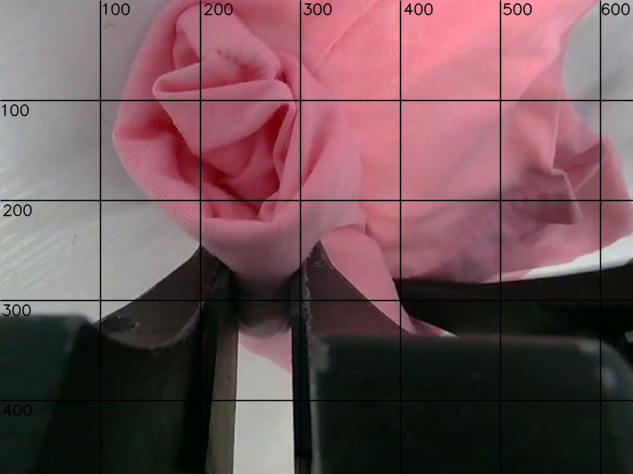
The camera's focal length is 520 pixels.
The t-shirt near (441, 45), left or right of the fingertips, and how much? right by 4.9 cm
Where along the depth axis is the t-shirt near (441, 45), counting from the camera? about 15.2 cm
